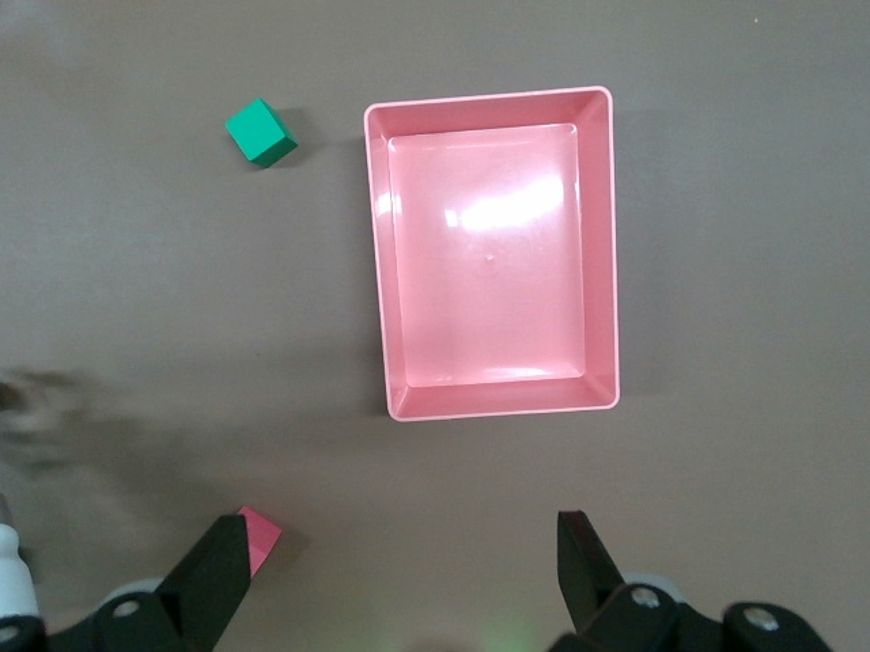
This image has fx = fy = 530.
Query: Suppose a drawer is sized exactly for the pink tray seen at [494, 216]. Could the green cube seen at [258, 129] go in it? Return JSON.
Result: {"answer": "yes"}
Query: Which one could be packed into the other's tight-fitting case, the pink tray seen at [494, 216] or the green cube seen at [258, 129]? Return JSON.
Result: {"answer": "the green cube"}
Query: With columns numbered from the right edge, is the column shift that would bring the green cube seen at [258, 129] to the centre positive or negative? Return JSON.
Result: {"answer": "negative"}
